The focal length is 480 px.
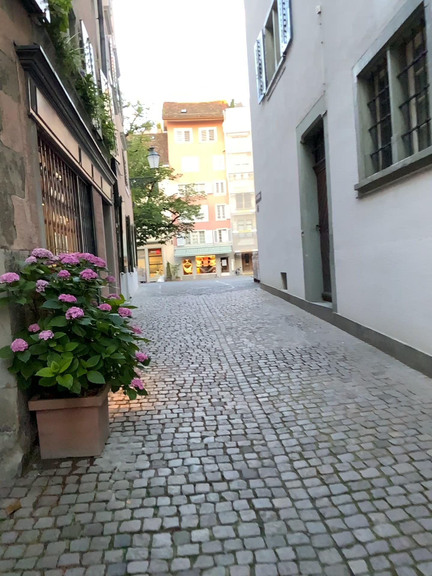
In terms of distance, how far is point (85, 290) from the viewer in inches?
123

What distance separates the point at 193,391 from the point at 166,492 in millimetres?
1709

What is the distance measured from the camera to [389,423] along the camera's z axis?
3254mm

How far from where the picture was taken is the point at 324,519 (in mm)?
2256

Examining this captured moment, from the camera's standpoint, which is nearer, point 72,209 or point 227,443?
point 227,443

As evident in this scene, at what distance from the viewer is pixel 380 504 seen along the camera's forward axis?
2.34 m

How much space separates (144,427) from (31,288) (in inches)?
53.6

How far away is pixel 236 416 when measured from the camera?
3.62m

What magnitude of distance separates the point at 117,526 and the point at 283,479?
3.04ft

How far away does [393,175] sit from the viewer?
15.0 feet

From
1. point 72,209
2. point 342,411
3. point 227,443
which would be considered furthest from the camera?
point 72,209

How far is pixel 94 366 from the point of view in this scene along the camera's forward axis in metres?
2.91

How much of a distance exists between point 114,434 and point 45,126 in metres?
2.43

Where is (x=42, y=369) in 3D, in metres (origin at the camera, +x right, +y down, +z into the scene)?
(-0.97, 0.49, 2.69)

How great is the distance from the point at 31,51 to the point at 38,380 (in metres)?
2.24

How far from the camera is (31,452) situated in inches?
116

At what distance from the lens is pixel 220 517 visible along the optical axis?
2324 mm

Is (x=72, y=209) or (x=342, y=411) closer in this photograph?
(x=342, y=411)

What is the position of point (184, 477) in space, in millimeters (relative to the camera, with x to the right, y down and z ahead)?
(-174, 1111, 2719)

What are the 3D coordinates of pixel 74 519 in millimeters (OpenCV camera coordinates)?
(-690, 1167, 2344)

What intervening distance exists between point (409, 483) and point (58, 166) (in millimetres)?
3661

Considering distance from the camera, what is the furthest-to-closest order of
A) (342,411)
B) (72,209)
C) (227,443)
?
(72,209), (342,411), (227,443)

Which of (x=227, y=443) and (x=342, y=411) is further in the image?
(x=342, y=411)
